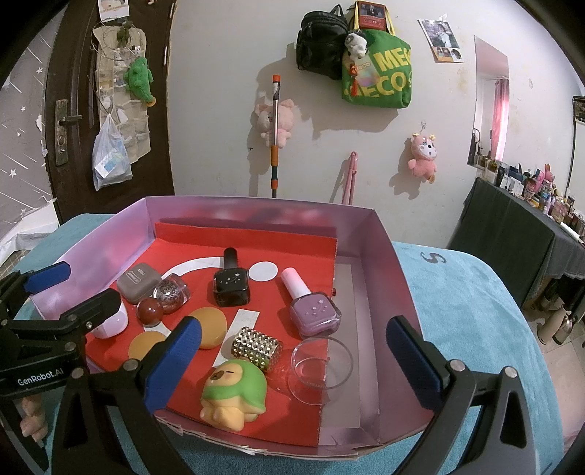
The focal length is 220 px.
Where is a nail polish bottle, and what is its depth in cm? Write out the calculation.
Location: (313, 312)
Edge pixels: (290, 311), (323, 293)
Apparent span = sqrt((323 - 290)^2 + (311 - 293)^2) = 38 px
Physical span: about 3.2 cm
Depth = focal length * physical span / apparent span = 220 * 3.2 / 38 = 18.5 cm
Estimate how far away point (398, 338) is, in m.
0.092
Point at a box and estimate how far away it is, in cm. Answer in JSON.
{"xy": [376, 411], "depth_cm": 12.0}
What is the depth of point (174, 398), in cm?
11.9
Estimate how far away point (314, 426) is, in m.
0.111
